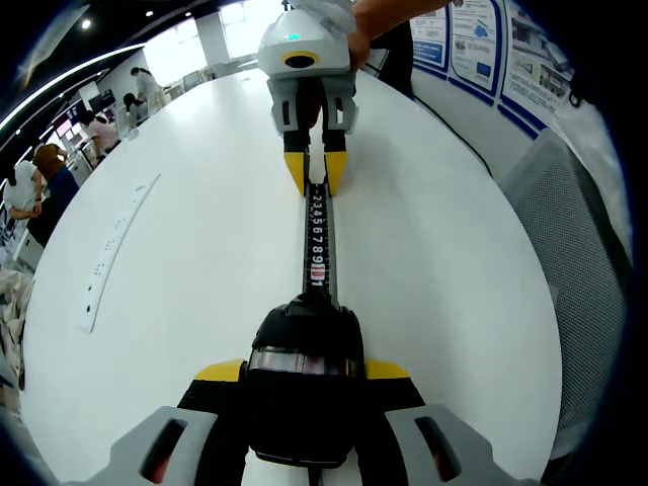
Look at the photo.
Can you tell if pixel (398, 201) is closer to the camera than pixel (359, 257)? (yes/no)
No.
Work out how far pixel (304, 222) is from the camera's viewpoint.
8.1 inches.
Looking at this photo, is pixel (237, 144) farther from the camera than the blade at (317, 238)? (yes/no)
Yes.
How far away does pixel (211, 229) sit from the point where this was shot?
8.3 inches.
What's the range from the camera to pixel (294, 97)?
6.7 inches.
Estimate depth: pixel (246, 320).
6.2 inches.
